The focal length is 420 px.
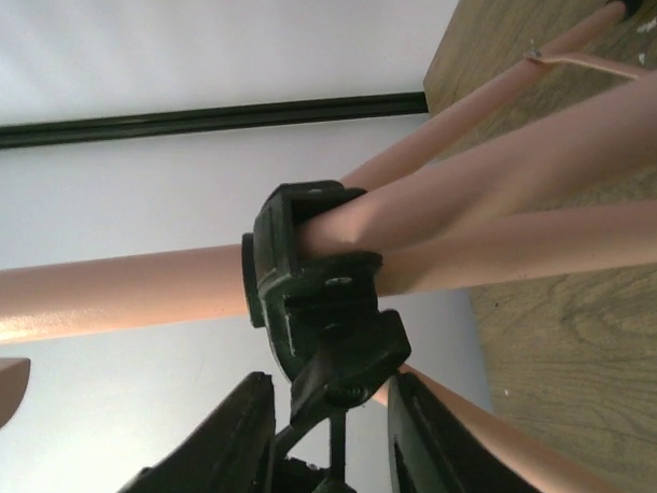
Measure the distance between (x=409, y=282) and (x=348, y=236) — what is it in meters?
0.032

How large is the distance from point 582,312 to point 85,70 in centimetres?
68.6

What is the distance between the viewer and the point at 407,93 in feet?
2.433

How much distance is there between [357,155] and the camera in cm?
74.4

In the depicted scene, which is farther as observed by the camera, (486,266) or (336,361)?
(486,266)

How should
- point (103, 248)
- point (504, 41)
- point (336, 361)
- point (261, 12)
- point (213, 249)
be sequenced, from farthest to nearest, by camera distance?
point (103, 248) → point (261, 12) → point (504, 41) → point (213, 249) → point (336, 361)

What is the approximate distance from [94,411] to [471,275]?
2.216 ft

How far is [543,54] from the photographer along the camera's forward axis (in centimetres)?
20.8

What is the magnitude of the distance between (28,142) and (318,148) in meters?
0.485

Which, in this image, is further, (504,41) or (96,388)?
(96,388)

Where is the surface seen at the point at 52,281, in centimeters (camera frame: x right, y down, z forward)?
(-6.8, 0.9, 10.2)

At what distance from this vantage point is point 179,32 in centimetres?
54.5

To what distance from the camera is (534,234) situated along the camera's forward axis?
0.365 ft

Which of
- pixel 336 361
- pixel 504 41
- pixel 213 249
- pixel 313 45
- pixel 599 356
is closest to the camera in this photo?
pixel 336 361

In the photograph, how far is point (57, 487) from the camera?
0.587 m

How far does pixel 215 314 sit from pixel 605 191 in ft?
1.131

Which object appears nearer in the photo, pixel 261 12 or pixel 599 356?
pixel 599 356

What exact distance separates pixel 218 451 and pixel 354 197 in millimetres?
54

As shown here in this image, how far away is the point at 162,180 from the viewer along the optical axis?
71.0 cm

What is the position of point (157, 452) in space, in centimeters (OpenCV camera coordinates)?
(-24.9, 30.1, 60.5)

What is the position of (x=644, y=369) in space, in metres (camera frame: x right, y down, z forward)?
(0.239, 0.093, 0.316)

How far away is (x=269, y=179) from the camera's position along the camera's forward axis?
28.46 inches

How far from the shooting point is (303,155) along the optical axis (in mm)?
738
